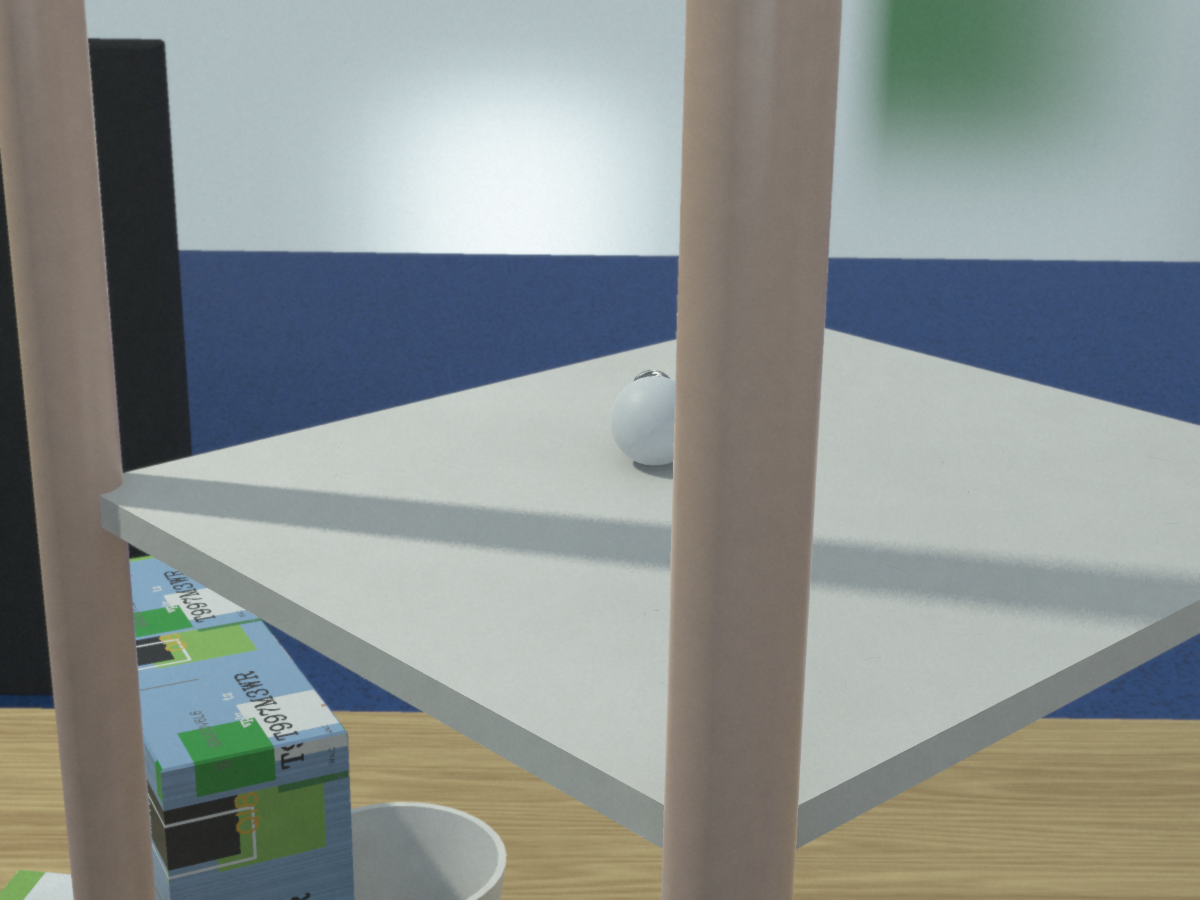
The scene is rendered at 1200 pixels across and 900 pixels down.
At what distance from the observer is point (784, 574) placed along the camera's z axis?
0.829 ft

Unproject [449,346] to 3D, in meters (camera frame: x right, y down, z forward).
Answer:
(-0.344, -0.236, 4.053)

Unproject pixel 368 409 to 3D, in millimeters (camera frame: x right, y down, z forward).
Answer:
(-470, -82, 3598)

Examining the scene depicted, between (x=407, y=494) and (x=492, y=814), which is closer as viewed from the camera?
(x=407, y=494)

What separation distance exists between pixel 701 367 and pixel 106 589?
0.229 meters

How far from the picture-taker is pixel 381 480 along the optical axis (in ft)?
1.412

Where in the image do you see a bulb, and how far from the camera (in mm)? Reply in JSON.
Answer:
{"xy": [645, 418], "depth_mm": 430}

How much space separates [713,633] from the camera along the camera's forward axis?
25.5 centimetres

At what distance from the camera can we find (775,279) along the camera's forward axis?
0.779 feet

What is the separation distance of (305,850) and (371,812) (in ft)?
0.562

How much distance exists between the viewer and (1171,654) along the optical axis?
2550 millimetres

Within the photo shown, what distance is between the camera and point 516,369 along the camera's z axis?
388.3 cm

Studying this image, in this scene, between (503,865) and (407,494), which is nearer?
(407,494)

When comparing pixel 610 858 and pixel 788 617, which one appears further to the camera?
pixel 610 858

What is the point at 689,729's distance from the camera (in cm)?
26.2

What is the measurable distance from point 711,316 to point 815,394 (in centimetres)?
2.0

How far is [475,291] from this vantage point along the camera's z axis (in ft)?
14.926

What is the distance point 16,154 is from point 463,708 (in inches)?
6.56
